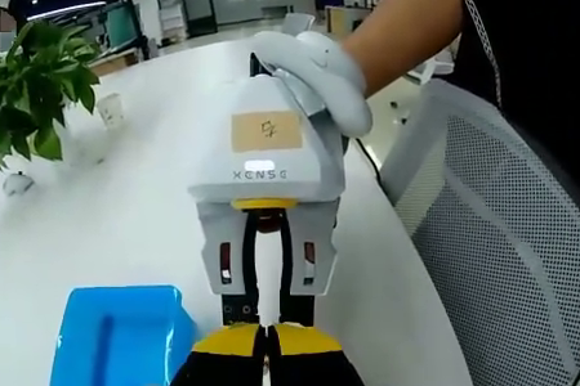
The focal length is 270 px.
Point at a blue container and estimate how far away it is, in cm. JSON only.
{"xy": [125, 336], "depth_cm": 22.2}
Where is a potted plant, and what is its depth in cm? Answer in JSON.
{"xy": [48, 85], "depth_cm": 34.8}
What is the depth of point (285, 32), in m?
1.012
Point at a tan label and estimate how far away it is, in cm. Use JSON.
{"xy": [263, 130], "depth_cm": 9.6}
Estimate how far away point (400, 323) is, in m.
0.206
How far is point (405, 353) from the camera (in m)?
0.184
